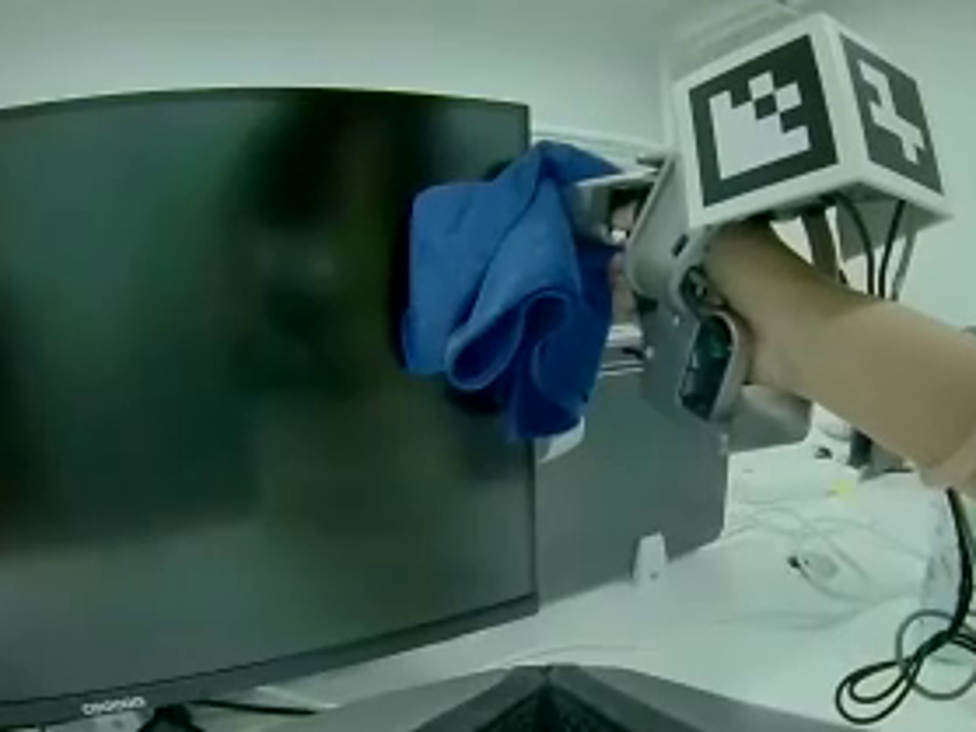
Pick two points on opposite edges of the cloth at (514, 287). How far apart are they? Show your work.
Real span: about 11.9 cm
Endpoints: (403, 265), (608, 307)
Apparent span = sqrt((608 - 403)^2 + (307 - 265)^2) = 209 px
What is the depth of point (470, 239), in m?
0.27
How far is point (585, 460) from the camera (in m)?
0.53
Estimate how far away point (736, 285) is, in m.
0.21
